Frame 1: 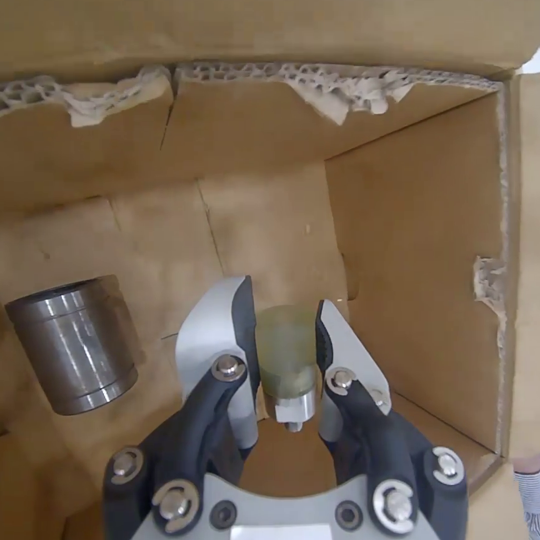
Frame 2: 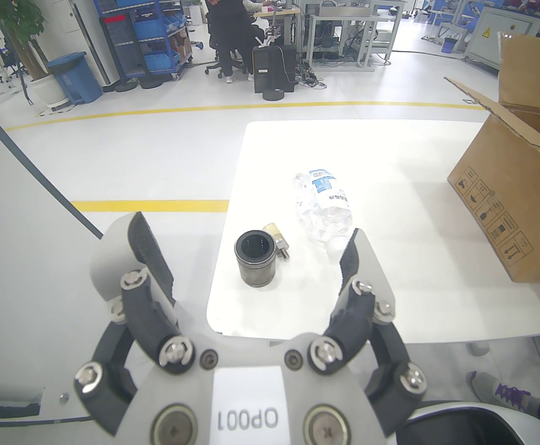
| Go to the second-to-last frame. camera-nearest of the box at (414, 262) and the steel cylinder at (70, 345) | steel cylinder |
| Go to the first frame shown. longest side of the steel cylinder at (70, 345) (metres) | 0.071 |
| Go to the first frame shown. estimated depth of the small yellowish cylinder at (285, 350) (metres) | 0.110 |
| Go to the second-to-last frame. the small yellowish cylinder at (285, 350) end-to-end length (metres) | 0.047 |
